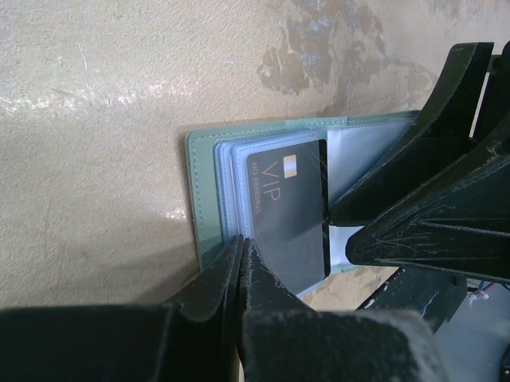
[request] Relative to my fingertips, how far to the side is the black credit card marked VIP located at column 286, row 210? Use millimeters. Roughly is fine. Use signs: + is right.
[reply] 22
